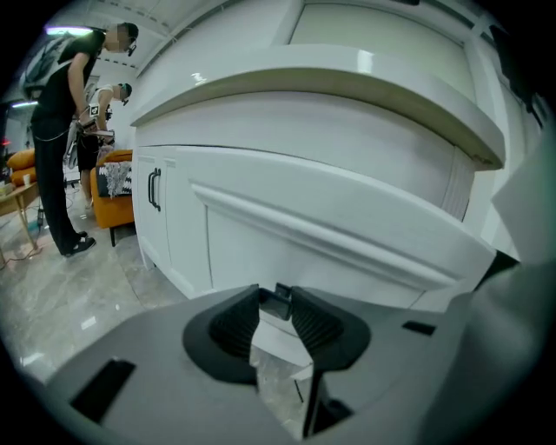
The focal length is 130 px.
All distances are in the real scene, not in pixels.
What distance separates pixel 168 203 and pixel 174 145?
0.15 metres

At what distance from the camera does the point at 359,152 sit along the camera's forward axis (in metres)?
0.12

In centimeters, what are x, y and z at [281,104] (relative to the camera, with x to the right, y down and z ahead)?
(0.5, -15.6, 13.9)

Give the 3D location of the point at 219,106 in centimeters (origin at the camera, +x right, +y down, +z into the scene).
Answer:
(-9.9, -19.7, 16.8)

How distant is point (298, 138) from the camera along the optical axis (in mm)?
145

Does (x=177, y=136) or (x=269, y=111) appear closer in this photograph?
(x=269, y=111)

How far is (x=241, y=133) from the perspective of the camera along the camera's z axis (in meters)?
0.17

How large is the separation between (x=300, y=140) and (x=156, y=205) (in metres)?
0.42

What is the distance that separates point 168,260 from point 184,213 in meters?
0.25

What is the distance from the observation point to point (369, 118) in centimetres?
10.8

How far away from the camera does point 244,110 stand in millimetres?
157

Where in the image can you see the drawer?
[347, 239]

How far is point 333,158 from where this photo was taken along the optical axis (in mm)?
138

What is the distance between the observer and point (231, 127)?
17.2 centimetres

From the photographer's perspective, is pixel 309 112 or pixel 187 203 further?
pixel 187 203

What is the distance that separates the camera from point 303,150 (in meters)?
0.15

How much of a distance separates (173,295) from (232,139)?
0.73 metres

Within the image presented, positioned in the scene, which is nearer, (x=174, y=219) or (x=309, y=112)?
(x=309, y=112)
